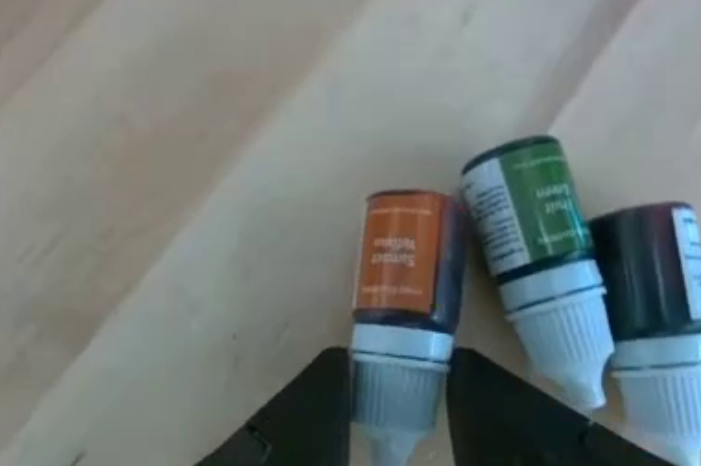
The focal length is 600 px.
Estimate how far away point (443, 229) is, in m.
0.100
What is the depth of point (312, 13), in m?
0.125
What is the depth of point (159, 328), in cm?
11.1
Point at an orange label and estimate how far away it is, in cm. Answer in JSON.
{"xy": [403, 218], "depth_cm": 9.9}
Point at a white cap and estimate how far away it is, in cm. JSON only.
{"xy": [563, 326], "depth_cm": 10.1}
